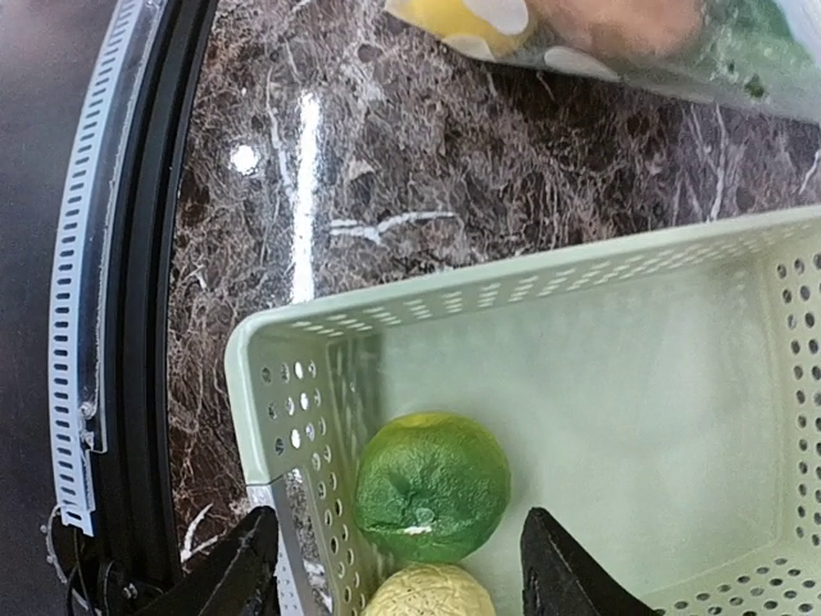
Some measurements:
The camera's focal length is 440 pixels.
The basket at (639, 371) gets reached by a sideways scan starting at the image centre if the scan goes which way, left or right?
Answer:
right
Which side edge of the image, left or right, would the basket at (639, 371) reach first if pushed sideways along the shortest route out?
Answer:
right
